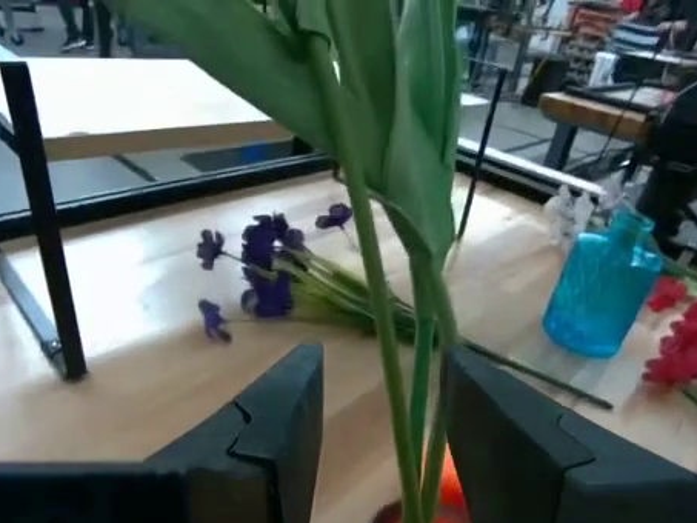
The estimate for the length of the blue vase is 12 cm.
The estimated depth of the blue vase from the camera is 37 cm.
